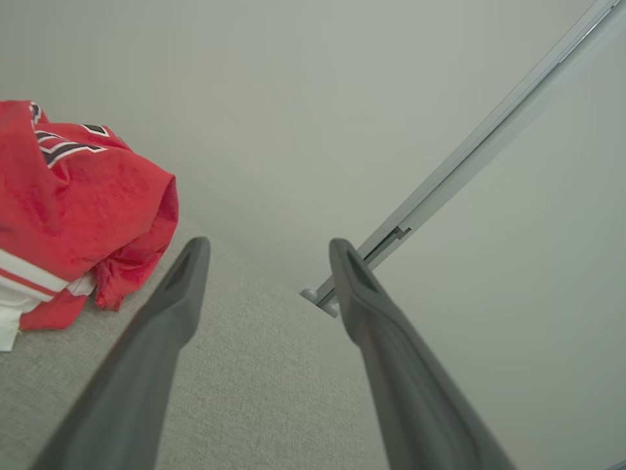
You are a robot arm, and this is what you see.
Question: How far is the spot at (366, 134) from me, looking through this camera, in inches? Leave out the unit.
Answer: 25.6

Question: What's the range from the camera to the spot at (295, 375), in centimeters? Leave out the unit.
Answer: 33.0

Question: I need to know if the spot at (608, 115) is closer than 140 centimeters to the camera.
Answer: yes

